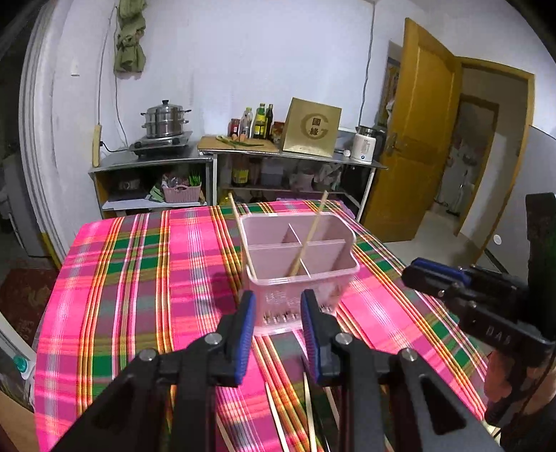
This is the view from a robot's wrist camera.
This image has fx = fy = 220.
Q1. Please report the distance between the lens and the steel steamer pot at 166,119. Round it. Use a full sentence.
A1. In this image, the depth of the steel steamer pot at 166,119 is roughly 101 centimetres.

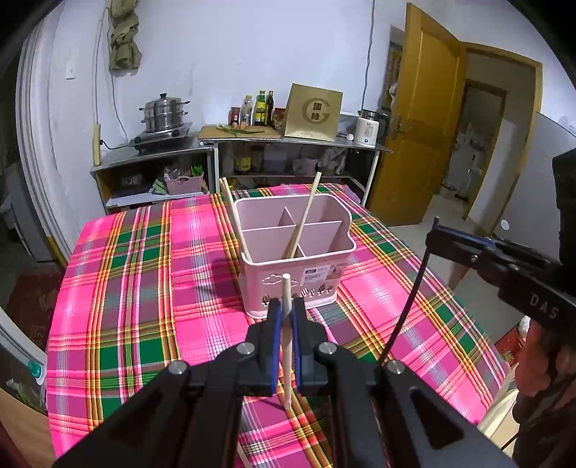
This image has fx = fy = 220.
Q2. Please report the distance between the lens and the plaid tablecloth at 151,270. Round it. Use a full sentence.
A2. In this image, the depth of the plaid tablecloth at 151,270 is roughly 35 centimetres.

